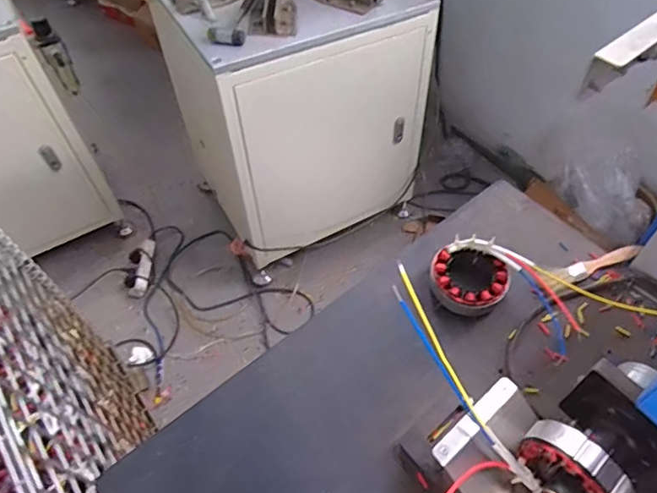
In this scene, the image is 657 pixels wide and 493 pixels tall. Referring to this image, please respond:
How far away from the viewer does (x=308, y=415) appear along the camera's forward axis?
0.54 m

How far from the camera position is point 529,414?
1.515 ft

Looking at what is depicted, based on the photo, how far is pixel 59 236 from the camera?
1.59 meters

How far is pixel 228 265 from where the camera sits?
1.65m

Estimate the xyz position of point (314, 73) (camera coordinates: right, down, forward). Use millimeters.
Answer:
(-31, -385, 1102)

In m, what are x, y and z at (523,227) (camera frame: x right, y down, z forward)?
(0.255, -0.025, 0.648)

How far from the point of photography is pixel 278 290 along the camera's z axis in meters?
1.55

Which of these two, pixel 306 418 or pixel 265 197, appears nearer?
pixel 306 418

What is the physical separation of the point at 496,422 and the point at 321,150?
95.3 centimetres

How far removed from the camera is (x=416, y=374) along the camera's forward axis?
54.2 centimetres

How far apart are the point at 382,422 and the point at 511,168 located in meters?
1.40

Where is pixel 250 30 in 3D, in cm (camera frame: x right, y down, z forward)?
(-16.3, -44.9, 103.7)

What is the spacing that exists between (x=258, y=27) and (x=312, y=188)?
1.498 feet

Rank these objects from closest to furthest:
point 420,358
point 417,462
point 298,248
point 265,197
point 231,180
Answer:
point 417,462, point 420,358, point 265,197, point 298,248, point 231,180

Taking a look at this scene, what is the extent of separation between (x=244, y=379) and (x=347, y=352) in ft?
0.37

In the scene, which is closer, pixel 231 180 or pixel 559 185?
pixel 559 185

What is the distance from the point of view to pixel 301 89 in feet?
3.65

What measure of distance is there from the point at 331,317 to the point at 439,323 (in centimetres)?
12.5

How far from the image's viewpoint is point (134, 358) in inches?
57.17

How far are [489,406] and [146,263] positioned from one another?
136.0cm

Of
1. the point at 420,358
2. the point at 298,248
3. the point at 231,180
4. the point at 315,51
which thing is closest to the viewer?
the point at 420,358

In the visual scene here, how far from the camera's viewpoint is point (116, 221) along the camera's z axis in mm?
1706

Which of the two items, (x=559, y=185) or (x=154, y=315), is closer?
(x=559, y=185)
